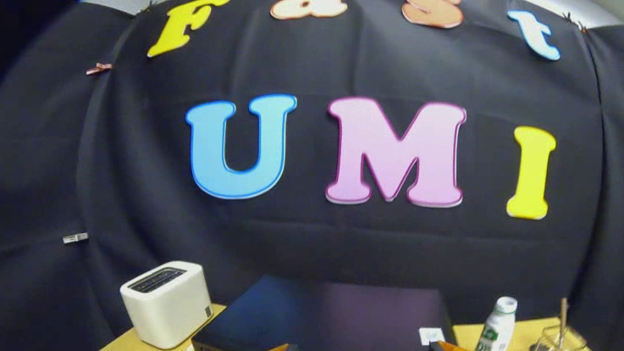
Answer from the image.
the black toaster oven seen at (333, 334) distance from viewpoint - 26.1 cm
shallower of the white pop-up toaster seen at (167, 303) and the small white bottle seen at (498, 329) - the small white bottle
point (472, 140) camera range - 70.8 cm
